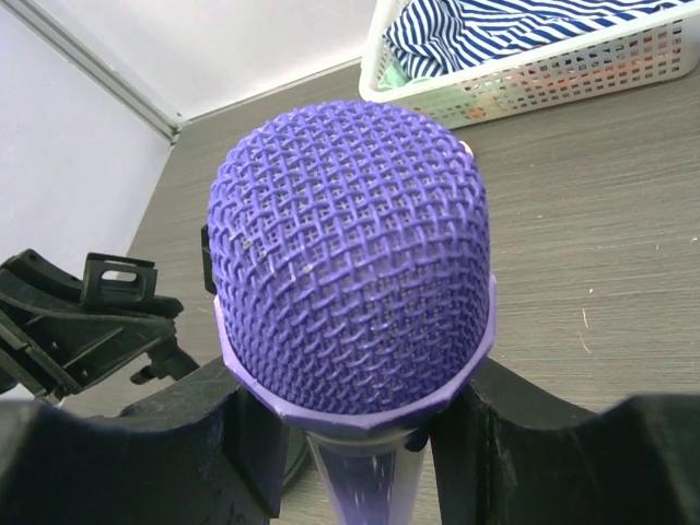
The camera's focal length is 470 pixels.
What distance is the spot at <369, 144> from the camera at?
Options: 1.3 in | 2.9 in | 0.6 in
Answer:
2.9 in
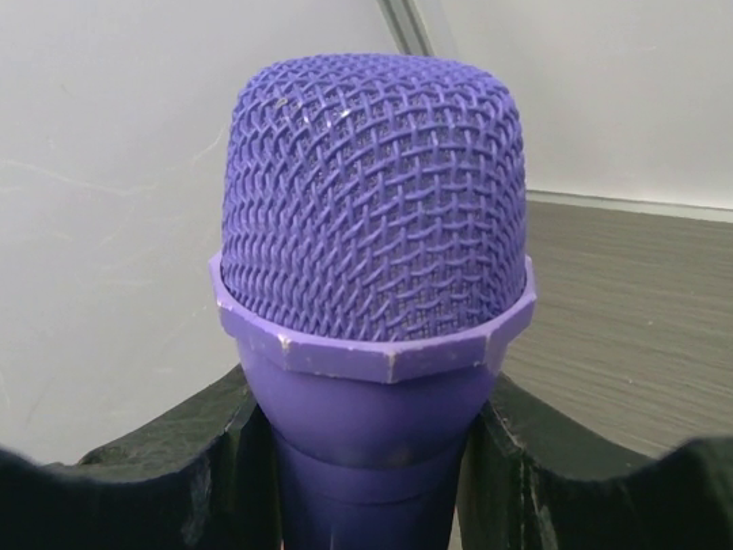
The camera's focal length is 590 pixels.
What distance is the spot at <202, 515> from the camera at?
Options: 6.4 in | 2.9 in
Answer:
2.9 in
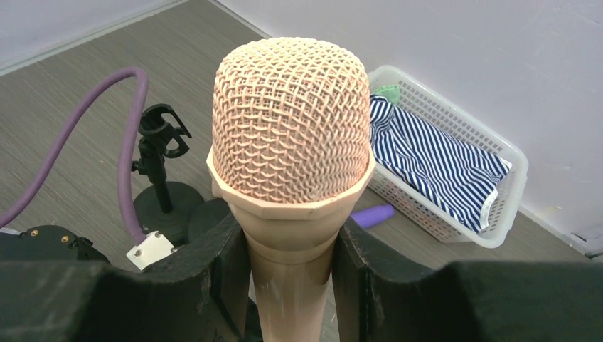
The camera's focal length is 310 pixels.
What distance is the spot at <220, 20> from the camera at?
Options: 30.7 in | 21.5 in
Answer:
30.7 in
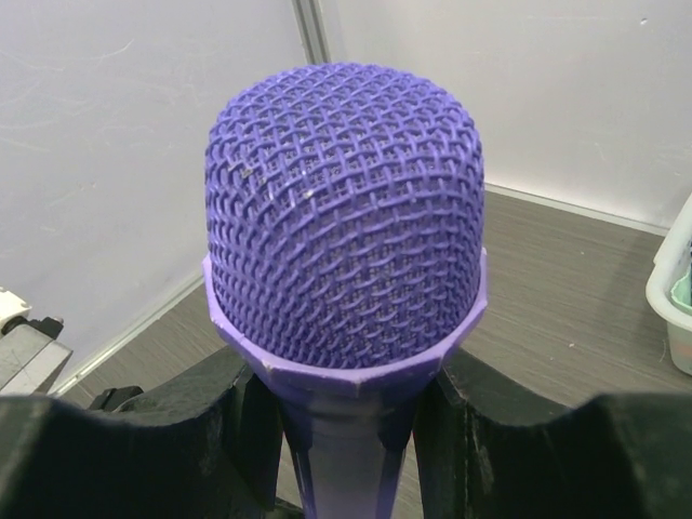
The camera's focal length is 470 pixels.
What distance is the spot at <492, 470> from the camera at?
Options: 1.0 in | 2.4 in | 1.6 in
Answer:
2.4 in
